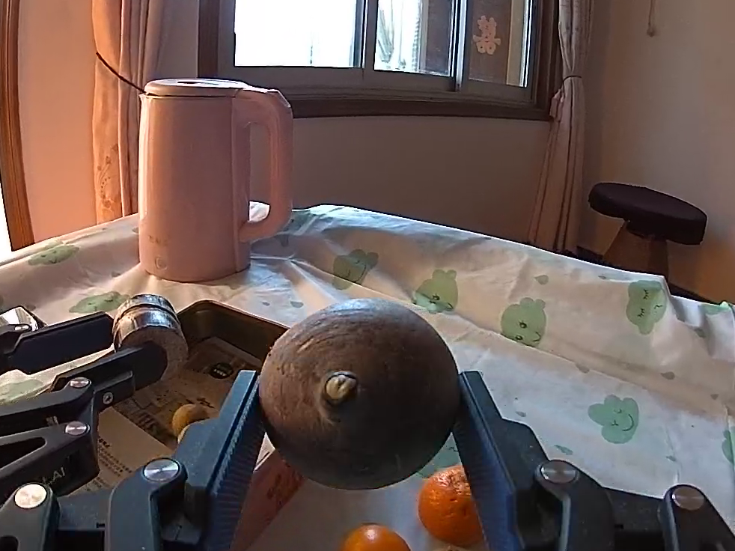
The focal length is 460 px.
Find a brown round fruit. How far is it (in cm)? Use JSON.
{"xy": [360, 386], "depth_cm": 8.8}
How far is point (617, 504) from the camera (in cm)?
6.4
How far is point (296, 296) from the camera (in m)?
0.47
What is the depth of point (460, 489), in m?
0.21
